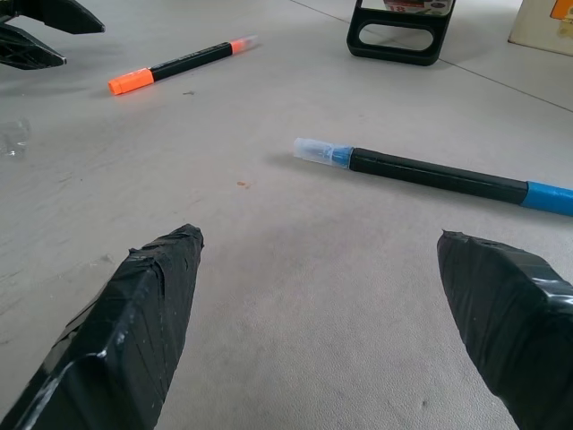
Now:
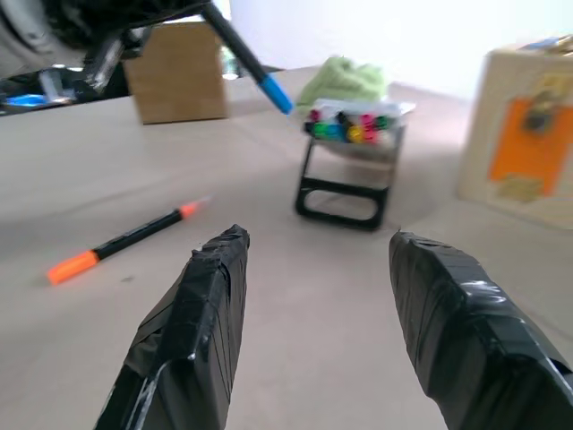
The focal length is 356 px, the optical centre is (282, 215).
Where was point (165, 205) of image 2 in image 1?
[210, 46]
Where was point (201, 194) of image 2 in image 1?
[246, 38]
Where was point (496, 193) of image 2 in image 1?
[557, 30]
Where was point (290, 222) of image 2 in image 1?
[342, 58]
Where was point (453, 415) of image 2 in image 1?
on the gripper
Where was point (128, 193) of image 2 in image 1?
[169, 37]
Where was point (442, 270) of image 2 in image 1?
on the gripper
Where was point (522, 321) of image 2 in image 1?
on the gripper
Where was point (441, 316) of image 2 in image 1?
on the gripper
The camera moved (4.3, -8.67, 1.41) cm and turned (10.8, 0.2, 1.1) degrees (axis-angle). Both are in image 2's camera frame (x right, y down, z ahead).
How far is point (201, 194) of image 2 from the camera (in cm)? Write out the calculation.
In image 1: (246, 38)
Lens distortion: small
Corrected for the turn = (246, 38) rotated by (-10.8, -0.2, -1.1) degrees = (245, 116)
Shift in y = 116 - 194 = -78 px
Pixels from centre = 116 - 215 = -99 px
Depth = (focal length * move down - pixels from centre * move ahead) / shift = (356 * (-8.67) - (-99) * 1.41) / (-78) = (-3086.52 - (-139.59)) / (-78) = -2946.93 / (-78) = 37.8 cm
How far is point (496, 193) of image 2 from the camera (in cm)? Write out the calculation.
In image 1: (557, 30)
Lens distortion: small
Corrected for the turn = (557, 30) rotated by (-10.8, -0.2, -1.1) degrees = (532, 104)
Shift in y = 104 - 193 = -89 px
Pixels from centre = 104 - 215 = -111 px
Depth = (focal length * move down - pixels from centre * move ahead) / shift = (356 * (-8.67) - (-111) * 1.41) / (-89) = (-3086.52 - (-156.51)) / (-89) = -2930.01 / (-89) = 32.9 cm
